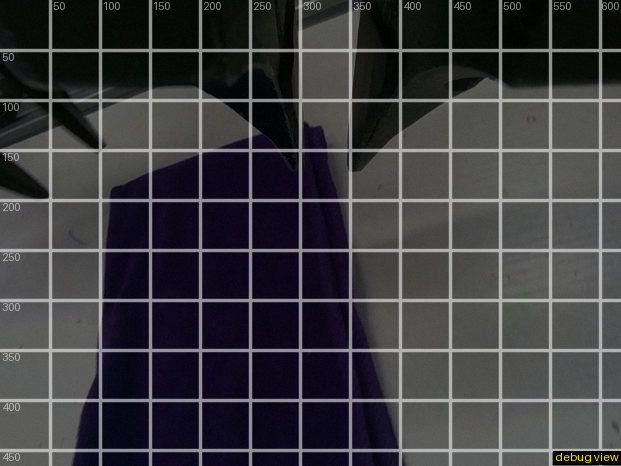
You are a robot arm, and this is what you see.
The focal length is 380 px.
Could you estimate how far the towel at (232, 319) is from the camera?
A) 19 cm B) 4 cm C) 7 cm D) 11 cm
A

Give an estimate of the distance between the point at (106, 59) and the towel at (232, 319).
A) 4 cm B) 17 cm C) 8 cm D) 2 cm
B

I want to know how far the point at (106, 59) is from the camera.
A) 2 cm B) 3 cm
B

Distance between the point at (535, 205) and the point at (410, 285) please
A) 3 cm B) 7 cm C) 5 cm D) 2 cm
B

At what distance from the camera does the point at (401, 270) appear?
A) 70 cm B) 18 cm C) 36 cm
B

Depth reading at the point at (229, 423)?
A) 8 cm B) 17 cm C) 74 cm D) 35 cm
B

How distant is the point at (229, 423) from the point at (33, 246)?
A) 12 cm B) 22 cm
B

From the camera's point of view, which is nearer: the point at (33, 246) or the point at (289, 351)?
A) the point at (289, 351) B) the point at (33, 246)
A

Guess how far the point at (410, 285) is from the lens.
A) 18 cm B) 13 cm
A

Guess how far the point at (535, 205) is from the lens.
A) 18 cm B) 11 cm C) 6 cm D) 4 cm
A

